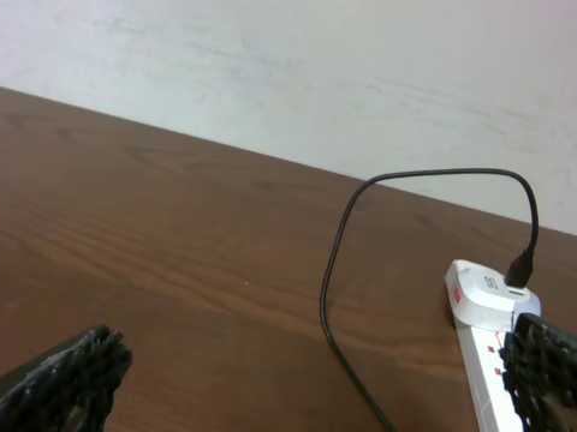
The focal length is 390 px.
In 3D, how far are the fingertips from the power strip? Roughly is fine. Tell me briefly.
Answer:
Around 28 cm, I'd say.
